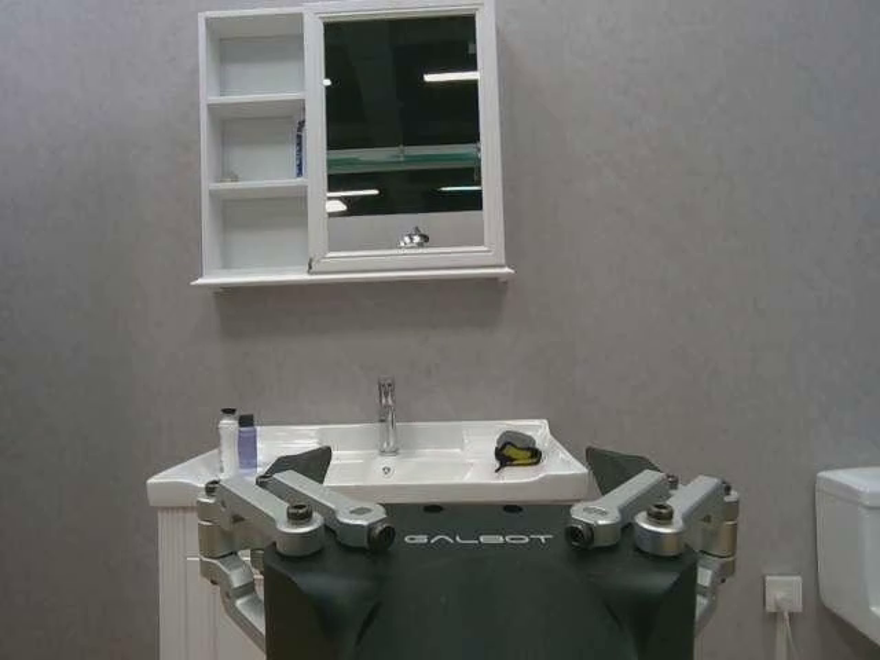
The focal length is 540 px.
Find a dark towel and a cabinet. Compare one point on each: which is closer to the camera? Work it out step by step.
Dark towel: at (519, 447), depth ≈ 118.5 cm
Cabinet: at (253, 151), depth ≈ 142.2 cm
Compare the depths: 118.5 < 142.2
Closer: dark towel
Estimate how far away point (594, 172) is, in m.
1.39
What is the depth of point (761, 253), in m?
1.37
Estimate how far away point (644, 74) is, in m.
1.39
